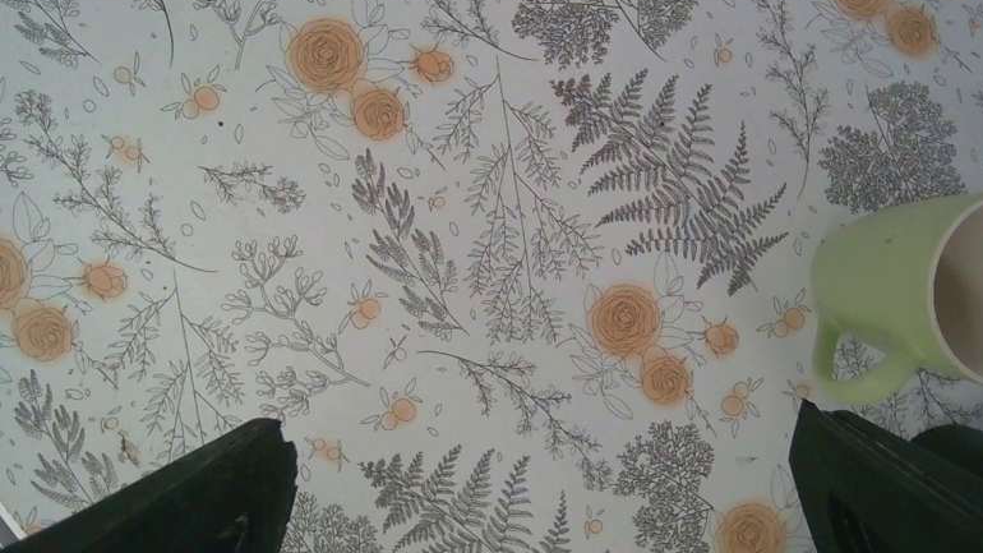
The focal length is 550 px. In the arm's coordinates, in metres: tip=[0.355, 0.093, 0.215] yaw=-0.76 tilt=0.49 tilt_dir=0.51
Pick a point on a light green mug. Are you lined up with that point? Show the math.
Light green mug: at (949, 275)
Spot straight below the gripper: (502, 322)
Gap right in the image: about 0.235 m
Gap up in the image: about 0.023 m
Image right, in the arm's axes = (cos(yaw), sin(yaw)) = (cos(-0.76), sin(-0.76)) = (0.725, -0.689)
Image up, in the arm's axes = (-sin(yaw), cos(yaw)) = (0.689, 0.725)
Move = gap right * image right + gap up * image up = 0.235 * (0.725, -0.689) + 0.023 * (0.689, 0.725) = (0.186, -0.145) m
Goal = tip + move = (0.355, 0.093) + (0.186, -0.145) = (0.541, -0.052) m
Length of the move = sqrt(0.186^2 + (-0.145)^2) = 0.236 m
Lined up (within 0.02 m)? 0.236 >= 0.02, so no
